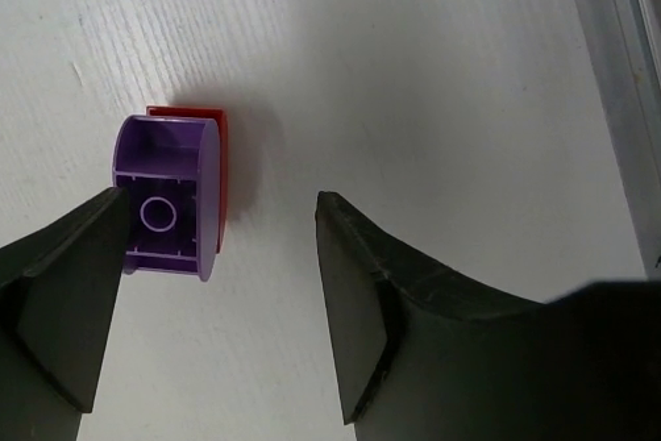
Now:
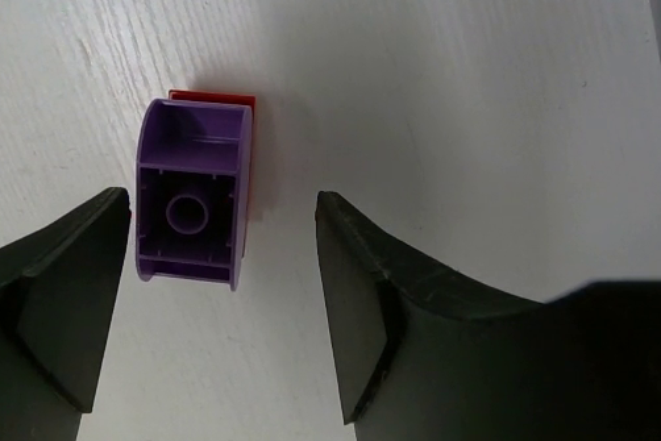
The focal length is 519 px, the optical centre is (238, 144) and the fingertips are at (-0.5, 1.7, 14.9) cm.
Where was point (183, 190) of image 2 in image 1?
[154, 193]
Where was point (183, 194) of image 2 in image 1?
[154, 196]
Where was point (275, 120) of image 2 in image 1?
[246, 129]
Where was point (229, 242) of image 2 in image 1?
[195, 238]
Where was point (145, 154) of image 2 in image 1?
[120, 163]
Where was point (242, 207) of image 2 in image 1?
[211, 206]
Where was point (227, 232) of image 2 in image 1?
[192, 229]
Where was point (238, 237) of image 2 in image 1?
[204, 233]
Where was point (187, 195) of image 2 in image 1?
[158, 198]
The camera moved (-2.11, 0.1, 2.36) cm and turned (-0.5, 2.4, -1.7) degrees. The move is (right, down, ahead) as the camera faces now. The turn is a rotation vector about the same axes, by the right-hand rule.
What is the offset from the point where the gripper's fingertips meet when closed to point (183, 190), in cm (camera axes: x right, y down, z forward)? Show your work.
Same point in image 1: (154, 193)
Lens distortion: small
Corrected for the turn = (154, 193) rotated by (0.5, -2.4, 1.7) degrees = (130, 186)
Parallax in x = 130 - 183 = -53 px
Pixels from centre = 130 - 238 = -108 px
Depth = (focal length · move right - pixels from centre · move ahead) / parallax = (519 · (-2.11) - (-108) · 2.36) / (-53) = (-1095.09 - (-254.88)) / (-53) = -840.21 / (-53) = 15.9 cm
Right of the camera = (x - centre x) · depth / focal length = (183 - 238) · 15.9 / 519 = -1.7 cm
Down from the camera = (y - centre y) · depth / focal length = (190 - 144) · 15.9 / 519 = 1.4 cm
From the fingertips = (right, down, depth) - fingertips = (-1.7, 1.4, 15.9) - (-0.5, 1.7, 14.9) = (-1.2, -0.3, 1.0) cm
Between the fingers? maybe
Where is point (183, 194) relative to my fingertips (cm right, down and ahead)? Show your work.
Same point in image 1: (154, 196)
Lens distortion: small
Corrected for the turn = (154, 196) rotated by (0.5, -2.4, 1.7) degrees = (130, 189)
Parallax in x = 130 - 183 = -53 px
Pixels from centre = 130 - 238 = -108 px
Depth = (focal length · move right - pixels from centre · move ahead) / parallax = (519 · (-2.11) - (-108) · 2.36) / (-53) = (-1095.09 - (-254.88)) / (-53) = -840.21 / (-53) = 15.9 cm
Right of the camera = (x - centre x) · depth / focal length = (183 - 238) · 15.9 / 519 = -1.7 cm
Down from the camera = (y - centre y) · depth / focal length = (194 - 144) · 15.9 / 519 = 1.5 cm
From the fingertips = (right, down, depth) - fingertips = (-1.7, 1.5, 15.9) - (-0.5, 1.7, 14.9) = (-1.2, -0.2, 1.0) cm
Between the fingers? maybe
